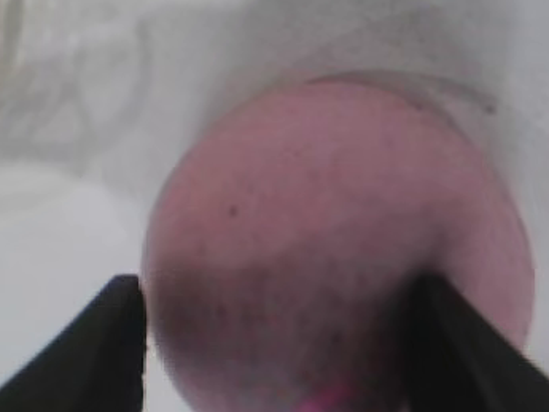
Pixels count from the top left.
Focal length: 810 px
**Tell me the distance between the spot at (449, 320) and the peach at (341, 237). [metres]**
Just about 0.019 m.

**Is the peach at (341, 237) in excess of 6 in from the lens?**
nope

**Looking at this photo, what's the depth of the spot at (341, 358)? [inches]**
It's 4.6 in away.

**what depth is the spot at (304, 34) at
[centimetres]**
I'd estimate 14.8 cm.

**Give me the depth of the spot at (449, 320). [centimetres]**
The camera is 10.7 cm from the spot at (449, 320).

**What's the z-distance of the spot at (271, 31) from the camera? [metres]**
It's 0.149 m away.

